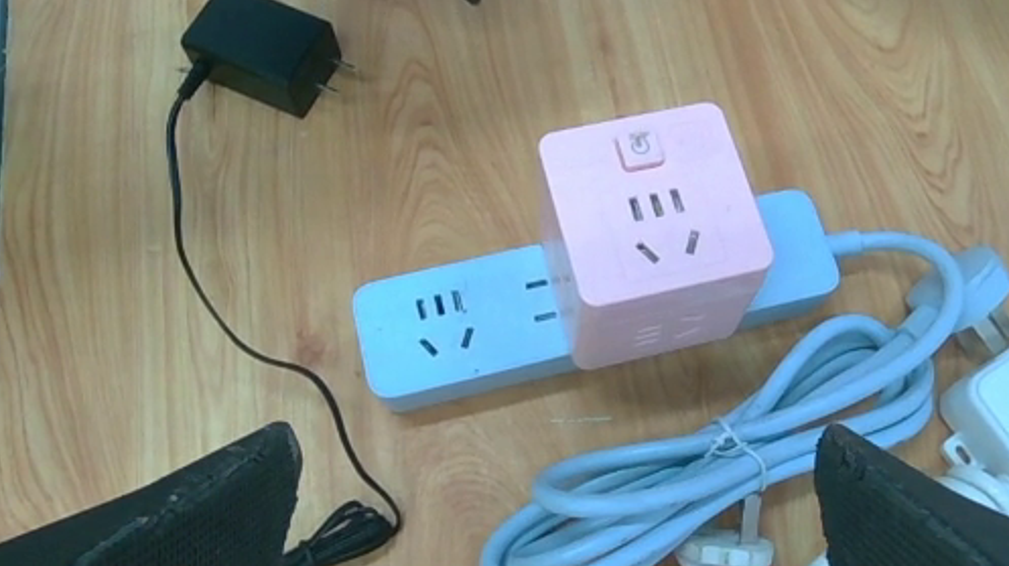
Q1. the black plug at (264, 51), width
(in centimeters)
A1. roughly 3.9 centimeters

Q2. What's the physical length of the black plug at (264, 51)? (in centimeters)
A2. It measures roughly 5.5 centimeters.

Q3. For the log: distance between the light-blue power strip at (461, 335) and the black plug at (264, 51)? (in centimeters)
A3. ~14.4 centimeters

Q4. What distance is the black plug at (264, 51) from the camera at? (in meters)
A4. Estimated at 0.342 meters.

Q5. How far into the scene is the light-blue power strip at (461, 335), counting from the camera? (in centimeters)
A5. 30.4 centimeters from the camera.

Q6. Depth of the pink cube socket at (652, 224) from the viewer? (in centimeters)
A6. It's about 25.7 centimeters away.

